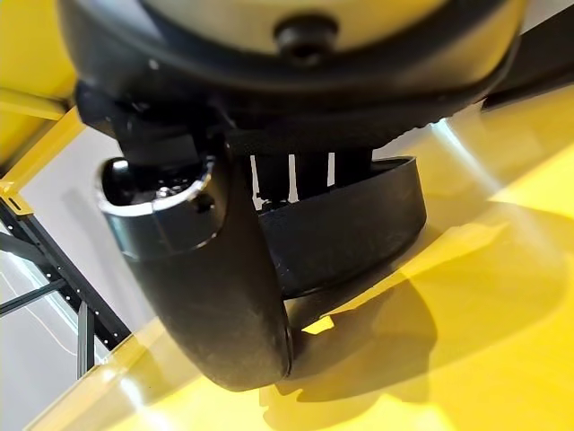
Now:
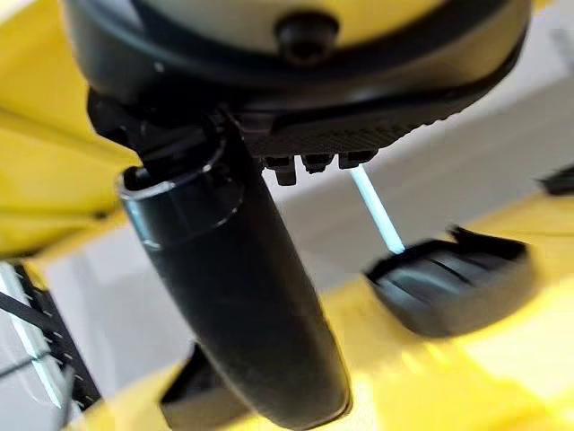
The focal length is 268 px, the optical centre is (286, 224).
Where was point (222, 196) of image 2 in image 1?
on the gripper
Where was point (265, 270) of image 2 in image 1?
on the gripper
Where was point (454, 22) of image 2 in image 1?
on the gripper
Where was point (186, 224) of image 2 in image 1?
on the gripper
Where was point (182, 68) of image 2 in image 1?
on the gripper
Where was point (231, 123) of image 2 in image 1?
on the gripper
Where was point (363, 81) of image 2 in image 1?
on the gripper
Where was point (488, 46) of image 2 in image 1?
on the gripper
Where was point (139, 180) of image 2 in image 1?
on the gripper
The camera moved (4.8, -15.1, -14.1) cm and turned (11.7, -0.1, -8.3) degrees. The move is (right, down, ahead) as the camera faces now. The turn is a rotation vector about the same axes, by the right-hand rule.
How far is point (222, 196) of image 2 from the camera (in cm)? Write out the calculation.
Match in image 1: it moves with the camera, so can't triangulate
Estimated depth ≈ 6.0 cm
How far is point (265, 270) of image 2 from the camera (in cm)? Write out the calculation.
Match in image 1: it moves with the camera, so can't triangulate
Estimated depth ≈ 6.7 cm
